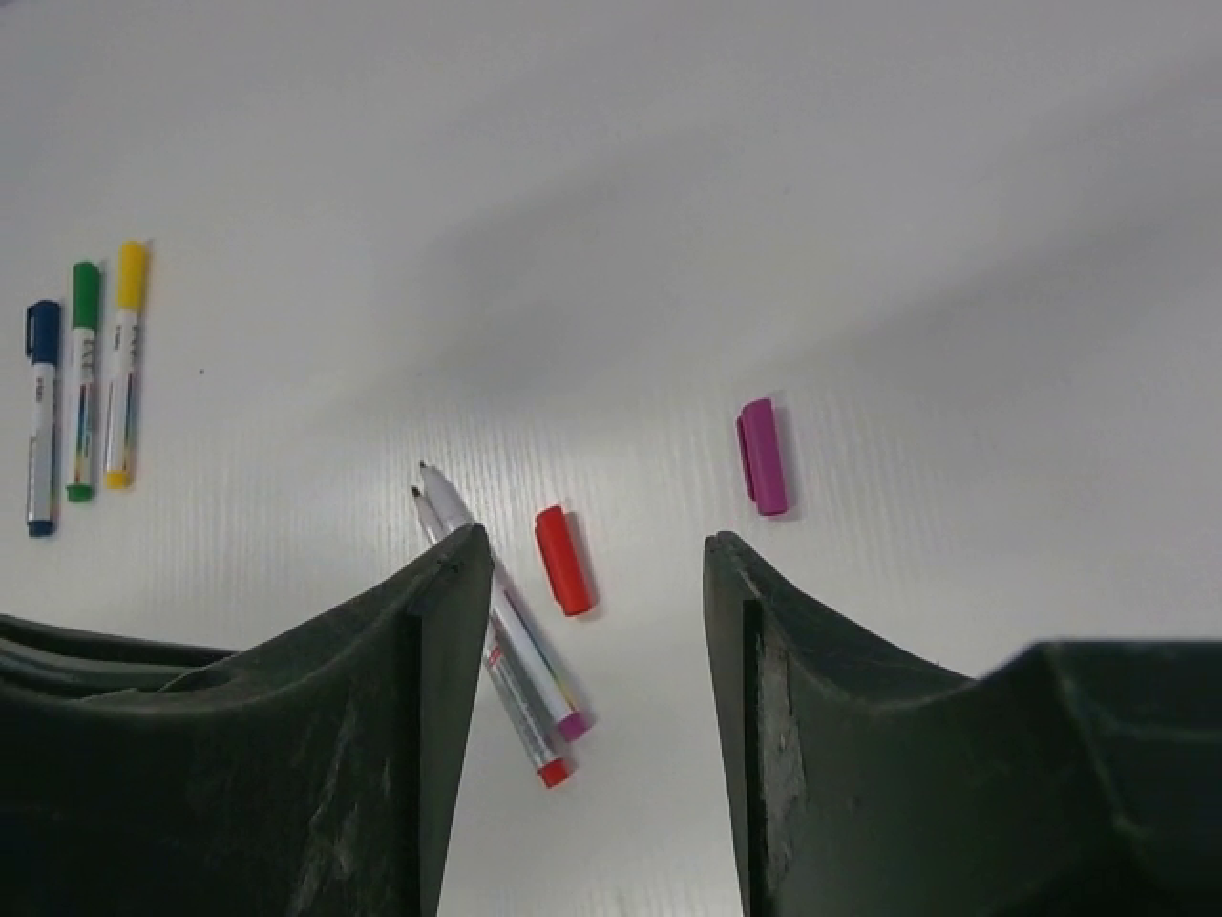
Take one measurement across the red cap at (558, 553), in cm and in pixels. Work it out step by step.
True span ≈ 4.2 cm
Edges: (545, 510), (578, 614)
Apparent span = √((578 - 545)² + (614 - 510)²) = 109 px
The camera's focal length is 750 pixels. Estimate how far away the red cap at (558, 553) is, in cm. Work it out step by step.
Distance from the camera = focal length × true span / apparent span = 750 × 4.2 / 109 = 28.9 cm
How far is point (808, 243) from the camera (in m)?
0.293
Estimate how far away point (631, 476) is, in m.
0.294
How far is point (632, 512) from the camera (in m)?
0.291
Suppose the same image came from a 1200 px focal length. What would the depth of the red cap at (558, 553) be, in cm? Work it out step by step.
Distance from the camera = focal length × true span / apparent span = 1200 × 4.2 / 109 = 46.2 cm
